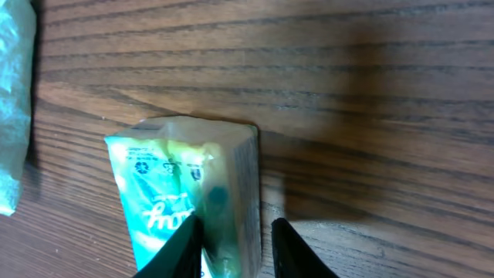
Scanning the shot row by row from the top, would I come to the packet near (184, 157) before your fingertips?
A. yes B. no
A
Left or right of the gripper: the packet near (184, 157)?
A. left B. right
A
